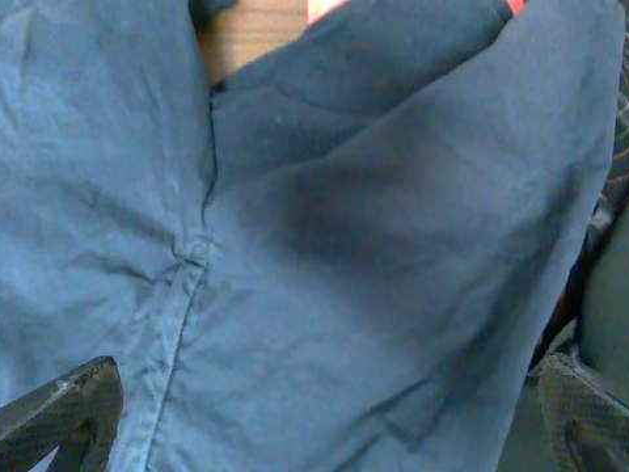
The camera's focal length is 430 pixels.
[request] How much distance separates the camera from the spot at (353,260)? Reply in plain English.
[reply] It's about 0.282 metres away.
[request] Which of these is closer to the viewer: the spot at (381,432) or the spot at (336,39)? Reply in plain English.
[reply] The spot at (381,432) is nearer the lens.
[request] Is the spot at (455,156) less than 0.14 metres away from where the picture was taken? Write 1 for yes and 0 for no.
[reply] 0
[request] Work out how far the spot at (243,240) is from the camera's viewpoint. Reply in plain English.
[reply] 0.287 metres or so.
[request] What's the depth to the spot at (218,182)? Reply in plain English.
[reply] I'd estimate 0.300 metres.
